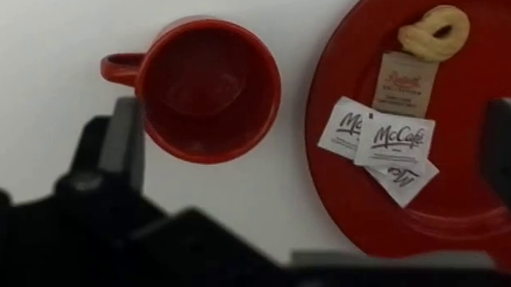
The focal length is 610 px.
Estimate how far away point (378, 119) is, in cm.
46.1
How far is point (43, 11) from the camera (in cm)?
45.4
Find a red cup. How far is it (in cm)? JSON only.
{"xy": [205, 81], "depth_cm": 45.6}
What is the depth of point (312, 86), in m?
0.45
